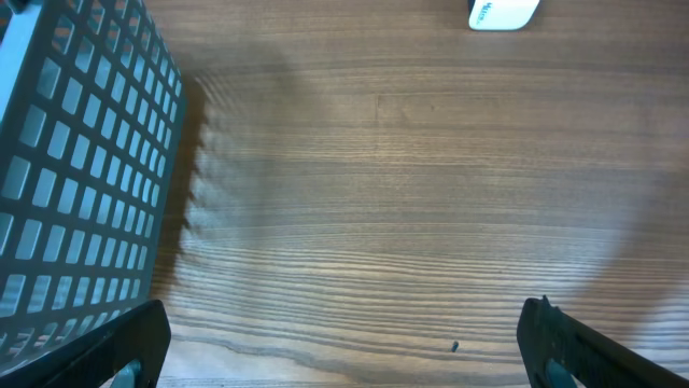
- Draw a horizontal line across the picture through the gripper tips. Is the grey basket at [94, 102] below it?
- no
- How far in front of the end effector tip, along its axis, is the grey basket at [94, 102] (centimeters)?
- 21.6 centimeters
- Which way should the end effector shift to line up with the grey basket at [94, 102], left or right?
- left
